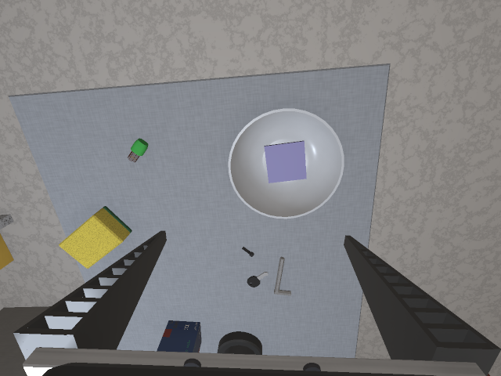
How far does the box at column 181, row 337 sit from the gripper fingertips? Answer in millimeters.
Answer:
roughly 419 mm
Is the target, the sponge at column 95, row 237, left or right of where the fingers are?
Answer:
For the sponge at column 95, row 237, it's left.
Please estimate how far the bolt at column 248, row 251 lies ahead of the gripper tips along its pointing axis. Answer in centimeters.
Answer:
22.3 cm along the approach axis.
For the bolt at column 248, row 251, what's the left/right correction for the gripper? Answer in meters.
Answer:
It's 0.012 m to the left.
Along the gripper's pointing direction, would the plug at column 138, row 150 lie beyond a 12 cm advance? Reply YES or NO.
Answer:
YES
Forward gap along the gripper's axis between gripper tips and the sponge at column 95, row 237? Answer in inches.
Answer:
About 7.8 in along the axis.
